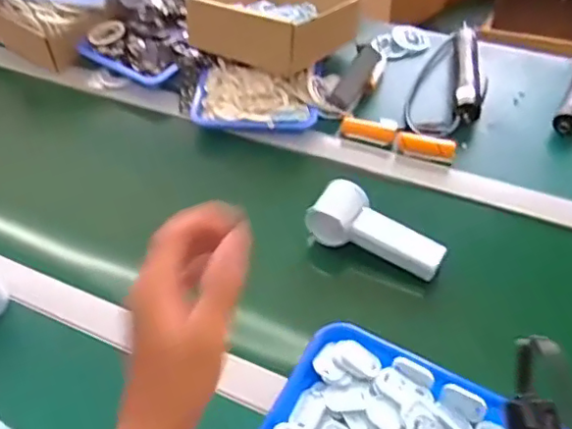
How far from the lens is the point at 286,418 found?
546 millimetres

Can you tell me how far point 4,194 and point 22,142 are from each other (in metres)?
0.154

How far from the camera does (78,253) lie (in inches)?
64.33

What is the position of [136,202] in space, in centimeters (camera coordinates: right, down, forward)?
(-40.7, -3.2, 158.4)

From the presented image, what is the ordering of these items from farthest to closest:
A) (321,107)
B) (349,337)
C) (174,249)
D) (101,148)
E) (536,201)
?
(101,148) → (321,107) → (536,201) → (349,337) → (174,249)

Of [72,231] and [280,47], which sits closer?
[280,47]

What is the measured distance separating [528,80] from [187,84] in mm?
498

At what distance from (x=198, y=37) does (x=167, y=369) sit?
0.627 m

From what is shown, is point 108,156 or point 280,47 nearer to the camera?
point 280,47

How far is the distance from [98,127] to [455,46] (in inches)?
37.37

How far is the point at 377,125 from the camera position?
793 millimetres

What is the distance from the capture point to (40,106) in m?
1.465

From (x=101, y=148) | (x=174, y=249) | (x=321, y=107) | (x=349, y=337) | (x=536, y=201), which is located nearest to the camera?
(x=174, y=249)

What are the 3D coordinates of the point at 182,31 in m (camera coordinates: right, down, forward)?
(-0.161, -0.282, 0.899)

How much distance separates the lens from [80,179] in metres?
1.560

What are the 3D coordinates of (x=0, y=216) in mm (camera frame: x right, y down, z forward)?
(-773, 5, 1552)

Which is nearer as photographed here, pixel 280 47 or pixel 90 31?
pixel 280 47

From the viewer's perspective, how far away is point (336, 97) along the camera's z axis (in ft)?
2.744

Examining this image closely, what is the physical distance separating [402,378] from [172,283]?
296 millimetres

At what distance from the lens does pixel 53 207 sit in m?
1.577

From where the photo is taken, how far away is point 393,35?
95.0 centimetres

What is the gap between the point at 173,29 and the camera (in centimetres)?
90.3

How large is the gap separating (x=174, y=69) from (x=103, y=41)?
13.3cm
